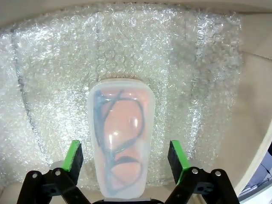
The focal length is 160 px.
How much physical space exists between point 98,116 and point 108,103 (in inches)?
0.60

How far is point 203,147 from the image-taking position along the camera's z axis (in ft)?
0.564

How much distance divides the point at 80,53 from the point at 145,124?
9.4 centimetres

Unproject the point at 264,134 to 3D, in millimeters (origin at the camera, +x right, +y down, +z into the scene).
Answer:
(111, 28, 98)

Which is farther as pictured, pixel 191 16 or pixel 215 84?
pixel 215 84

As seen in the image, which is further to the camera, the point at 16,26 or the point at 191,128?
the point at 191,128

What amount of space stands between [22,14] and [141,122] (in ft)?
0.493

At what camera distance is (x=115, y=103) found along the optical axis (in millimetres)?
136

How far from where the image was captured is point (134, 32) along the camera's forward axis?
12.8cm

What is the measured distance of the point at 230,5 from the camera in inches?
3.33

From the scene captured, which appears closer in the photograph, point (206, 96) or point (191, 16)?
point (191, 16)

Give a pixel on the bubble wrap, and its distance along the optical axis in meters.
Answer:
(179, 64), 0.144 meters

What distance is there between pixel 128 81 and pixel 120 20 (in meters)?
0.055

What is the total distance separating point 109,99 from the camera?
0.134 metres

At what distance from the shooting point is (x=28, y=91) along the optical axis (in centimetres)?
13.8

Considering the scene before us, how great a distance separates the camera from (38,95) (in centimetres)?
14.2

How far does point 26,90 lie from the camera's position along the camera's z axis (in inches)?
5.39

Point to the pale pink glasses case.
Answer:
[121, 140]

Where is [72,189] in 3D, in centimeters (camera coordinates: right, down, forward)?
(-3.6, 4.9, 7.3)
